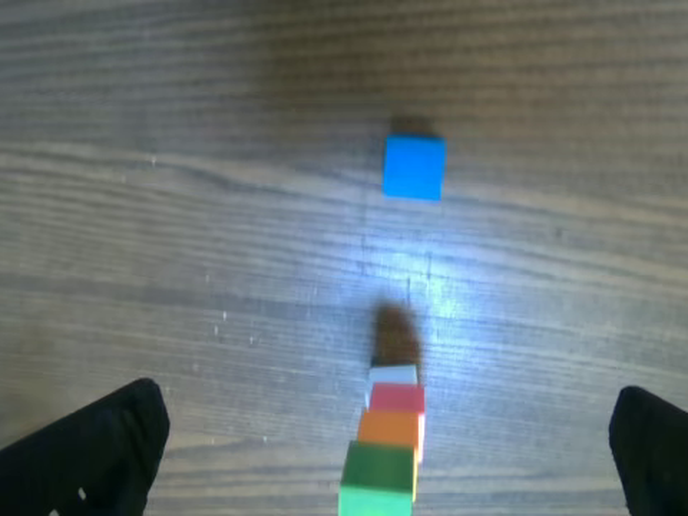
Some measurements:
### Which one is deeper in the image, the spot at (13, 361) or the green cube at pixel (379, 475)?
the spot at (13, 361)

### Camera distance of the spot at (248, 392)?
27.5 cm

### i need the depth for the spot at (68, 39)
24.3 cm

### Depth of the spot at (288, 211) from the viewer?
24.3 cm

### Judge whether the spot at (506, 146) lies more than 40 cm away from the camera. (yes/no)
no

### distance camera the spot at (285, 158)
23.7 cm

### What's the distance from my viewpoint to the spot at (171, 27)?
23.4 cm

